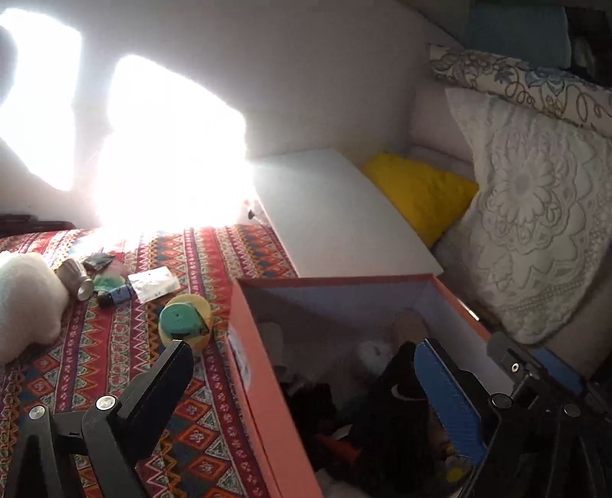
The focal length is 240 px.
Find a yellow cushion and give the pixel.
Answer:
(421,195)

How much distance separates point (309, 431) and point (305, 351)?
15.3 centimetres

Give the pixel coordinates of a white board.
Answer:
[337, 215]

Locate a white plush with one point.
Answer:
(27, 303)

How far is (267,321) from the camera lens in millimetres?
342

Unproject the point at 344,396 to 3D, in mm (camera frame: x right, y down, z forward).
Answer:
(56, 200, 309)

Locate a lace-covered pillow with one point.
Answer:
[543,215]

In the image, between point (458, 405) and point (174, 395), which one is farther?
point (174, 395)

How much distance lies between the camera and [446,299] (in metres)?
0.399

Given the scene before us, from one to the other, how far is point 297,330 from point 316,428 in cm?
16.3

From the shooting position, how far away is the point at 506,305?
1.569 feet

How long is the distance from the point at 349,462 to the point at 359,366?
0.174m

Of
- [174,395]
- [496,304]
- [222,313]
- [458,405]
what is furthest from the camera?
[496,304]

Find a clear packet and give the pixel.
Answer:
(155, 284)

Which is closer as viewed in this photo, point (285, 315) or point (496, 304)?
point (285, 315)

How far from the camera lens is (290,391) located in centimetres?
29.1

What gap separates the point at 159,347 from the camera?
0.269m

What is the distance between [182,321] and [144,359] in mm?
76

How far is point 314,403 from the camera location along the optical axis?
27.6cm

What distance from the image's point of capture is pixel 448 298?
0.395 metres

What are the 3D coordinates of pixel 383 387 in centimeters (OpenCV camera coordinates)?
(10.4, 17.4, 28.4)

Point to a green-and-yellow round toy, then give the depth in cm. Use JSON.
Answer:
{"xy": [186, 320], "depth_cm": 28.8}

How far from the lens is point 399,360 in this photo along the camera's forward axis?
12.38 inches
